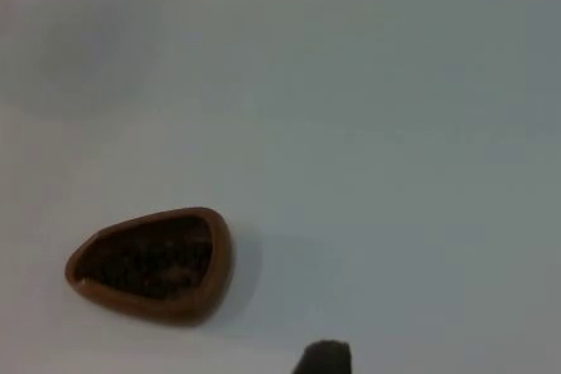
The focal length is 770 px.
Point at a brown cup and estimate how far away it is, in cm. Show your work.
Location: (159, 265)
Endpoints: (67, 265), (230, 265)
Apparent span = 230 − 67 = 163 px
True span ≈ 9.6 cm
Depth = focal length × true span / apparent span = 770 × 9.6 / 163 = 45.3 cm
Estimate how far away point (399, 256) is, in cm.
46.7
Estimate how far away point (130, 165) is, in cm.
52.5
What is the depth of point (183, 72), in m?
0.585
